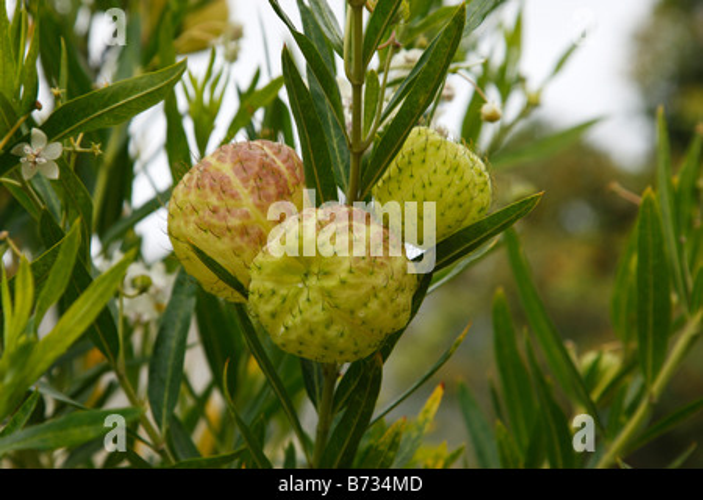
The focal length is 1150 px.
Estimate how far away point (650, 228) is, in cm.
54.9
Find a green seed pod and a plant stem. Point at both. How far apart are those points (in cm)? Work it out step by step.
Green seed pod: at (331, 285), depth ~ 38.5 cm
Plant stem: at (133, 394), depth ~ 49.5 cm
Gap across the image ~ 10.1 cm
Depth gap = 49.5 - 38.5 = 11.0 cm
Total distance = sqrt(gap across the image**2 + depth gap**2) = sqrt(10.1**2 + 11.0**2) = 14.9 cm
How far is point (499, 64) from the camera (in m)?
0.68
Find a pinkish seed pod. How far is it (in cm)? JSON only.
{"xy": [231, 208], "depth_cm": 40.1}
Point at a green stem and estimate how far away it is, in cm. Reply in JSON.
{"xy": [325, 411], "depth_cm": 45.5}
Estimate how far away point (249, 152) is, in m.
0.42
